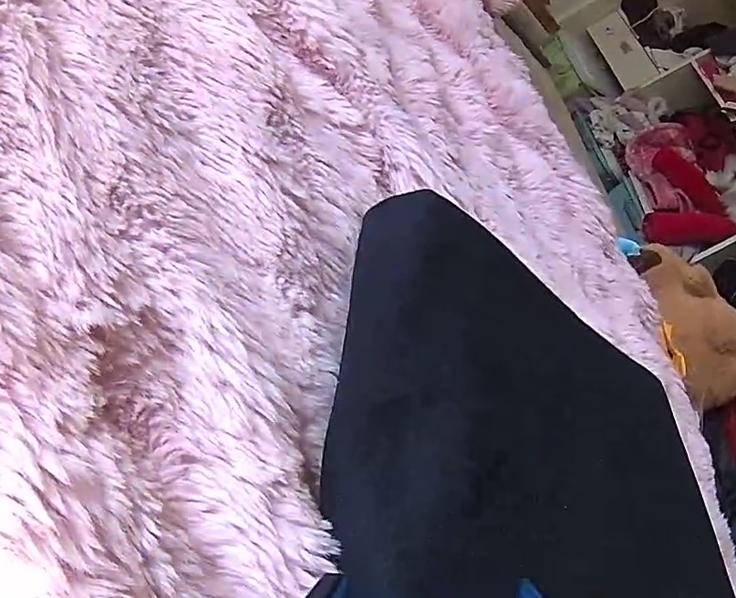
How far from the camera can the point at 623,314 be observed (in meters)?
0.530

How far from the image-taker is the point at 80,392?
16.1 cm

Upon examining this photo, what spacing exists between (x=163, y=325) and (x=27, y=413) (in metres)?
0.055

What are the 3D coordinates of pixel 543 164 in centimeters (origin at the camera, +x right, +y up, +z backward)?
(14.3, 11.6, -55.5)

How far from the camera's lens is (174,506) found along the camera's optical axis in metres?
0.166

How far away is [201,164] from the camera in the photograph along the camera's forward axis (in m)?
0.239

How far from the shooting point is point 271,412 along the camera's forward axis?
0.204m

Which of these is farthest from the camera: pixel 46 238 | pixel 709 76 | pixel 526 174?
pixel 709 76

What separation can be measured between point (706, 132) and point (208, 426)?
2396 mm

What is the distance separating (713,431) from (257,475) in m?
0.634

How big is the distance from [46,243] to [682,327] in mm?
647

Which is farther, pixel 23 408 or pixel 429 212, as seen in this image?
pixel 429 212

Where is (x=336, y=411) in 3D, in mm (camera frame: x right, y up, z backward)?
(-10, -37, -224)

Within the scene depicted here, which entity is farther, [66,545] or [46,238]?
[46,238]

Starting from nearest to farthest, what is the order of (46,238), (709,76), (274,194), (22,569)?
(22,569), (46,238), (274,194), (709,76)

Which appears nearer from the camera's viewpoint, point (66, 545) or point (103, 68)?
point (66, 545)

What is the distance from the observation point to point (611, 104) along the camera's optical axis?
233.8 centimetres

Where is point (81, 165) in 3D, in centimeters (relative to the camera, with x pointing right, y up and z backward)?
(-8.7, 4.3, -19.4)

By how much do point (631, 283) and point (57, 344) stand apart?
514mm

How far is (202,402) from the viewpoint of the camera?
0.189 metres

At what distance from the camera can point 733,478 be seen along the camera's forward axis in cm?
64.1

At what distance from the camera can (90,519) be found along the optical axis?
14.4 cm

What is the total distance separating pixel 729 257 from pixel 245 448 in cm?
207.0
